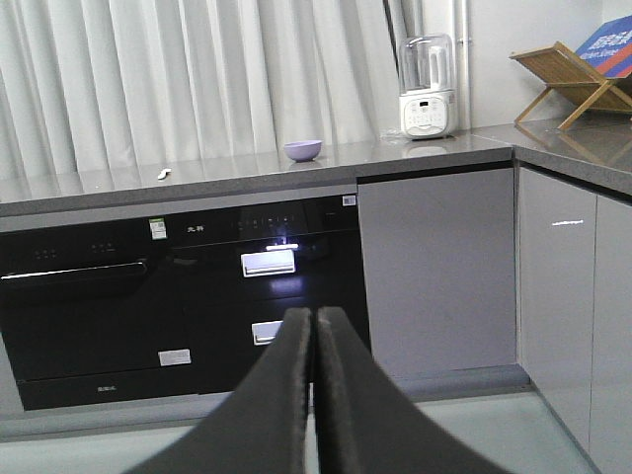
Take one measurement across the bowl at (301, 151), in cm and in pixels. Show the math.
Physical size ≈ 11.3 cm
Edge pixels: (286, 153), (320, 149)
Size in the image = √((320 - 286)² + (153 - 149)²) = 34 px
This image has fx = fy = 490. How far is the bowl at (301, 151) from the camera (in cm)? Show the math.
Distance from the camera = focal length · physical size / size in the image = 490 · 11.3 / 34 = 162.9 cm
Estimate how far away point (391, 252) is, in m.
1.465
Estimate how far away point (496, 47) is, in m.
1.811
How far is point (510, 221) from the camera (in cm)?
143.4
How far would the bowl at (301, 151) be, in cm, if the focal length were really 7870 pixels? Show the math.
Distance from the camera = focal length · physical size / size in the image = 7870 · 11.3 / 34 = 2615.6 cm
